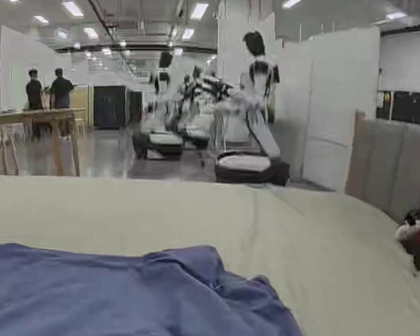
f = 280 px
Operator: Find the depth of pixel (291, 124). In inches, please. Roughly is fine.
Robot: 143 inches
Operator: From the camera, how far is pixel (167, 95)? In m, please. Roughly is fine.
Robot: 3.71 meters
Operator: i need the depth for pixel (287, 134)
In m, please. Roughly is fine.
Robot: 3.72 meters
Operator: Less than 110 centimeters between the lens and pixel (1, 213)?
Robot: Yes
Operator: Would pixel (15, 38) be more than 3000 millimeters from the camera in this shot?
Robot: Yes
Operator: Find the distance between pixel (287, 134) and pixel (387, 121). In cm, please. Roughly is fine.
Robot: 277 centimeters
